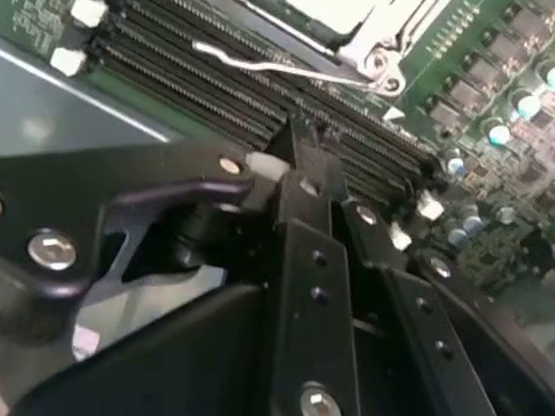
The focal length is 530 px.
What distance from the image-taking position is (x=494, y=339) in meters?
0.102

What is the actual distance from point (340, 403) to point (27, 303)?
4.0cm

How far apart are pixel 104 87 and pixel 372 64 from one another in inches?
3.99

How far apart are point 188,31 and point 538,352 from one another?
147 millimetres

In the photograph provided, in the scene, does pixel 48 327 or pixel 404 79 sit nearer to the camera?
pixel 48 327

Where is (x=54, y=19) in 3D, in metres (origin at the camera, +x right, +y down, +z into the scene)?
(-0.081, -0.068, 0.186)

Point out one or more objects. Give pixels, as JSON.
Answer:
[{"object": "springy wire locking lever", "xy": [262, 66]}]

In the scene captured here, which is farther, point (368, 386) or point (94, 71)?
point (94, 71)

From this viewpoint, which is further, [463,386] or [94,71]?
[94,71]

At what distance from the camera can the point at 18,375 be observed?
0.064m

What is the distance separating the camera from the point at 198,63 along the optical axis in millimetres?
193

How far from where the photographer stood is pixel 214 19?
18.4cm

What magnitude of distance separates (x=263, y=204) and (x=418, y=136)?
0.389 ft

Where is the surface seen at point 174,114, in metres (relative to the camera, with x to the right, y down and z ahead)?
(-0.041, -0.037, 0.206)

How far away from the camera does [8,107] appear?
0.198 m

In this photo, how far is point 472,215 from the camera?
22.8cm

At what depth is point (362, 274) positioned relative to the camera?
4.15 inches

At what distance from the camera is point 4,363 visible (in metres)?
0.064
